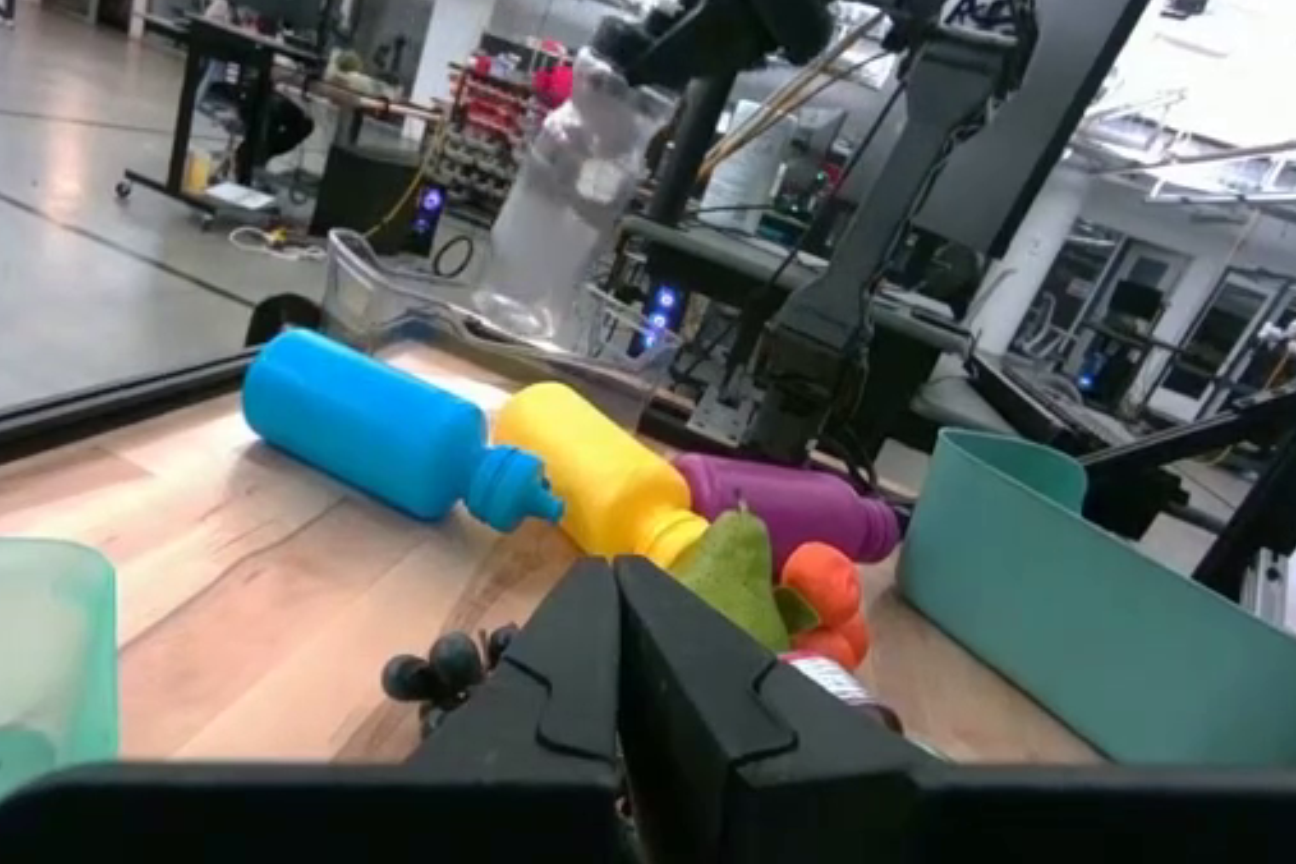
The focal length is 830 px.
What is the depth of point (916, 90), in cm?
66.9
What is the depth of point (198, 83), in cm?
384.0
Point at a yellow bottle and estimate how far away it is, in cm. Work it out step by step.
Location: (619, 486)
Edges: (566, 507), (632, 440)
Size in pixels = sqrt((632 - 566)^2 + (507 - 440)^2) = 94 px
Actual size: about 5.6 cm
Distance = focal length * actual size / size in pixels = 830 * 5.6 / 94 = 49.4 cm
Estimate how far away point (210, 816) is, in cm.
3.5
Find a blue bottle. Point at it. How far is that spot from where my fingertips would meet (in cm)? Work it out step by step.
Where the fingertips would meet: at (615, 586), depth: about 11.0 cm
Blue bottle: at (369, 423), depth: about 46.7 cm
Forward = object depth - fingertip depth = 46.7 - 11.0 = 35.7 cm
Right of the fingertips: about -10.6 cm
Down from the fingertips: about -3.0 cm
Total distance = sqrt(forward^2 + right^2 + down^2) = sqrt(35.7^2 + (-10.6)^2 + (-3.0)^2) = 37.4 cm
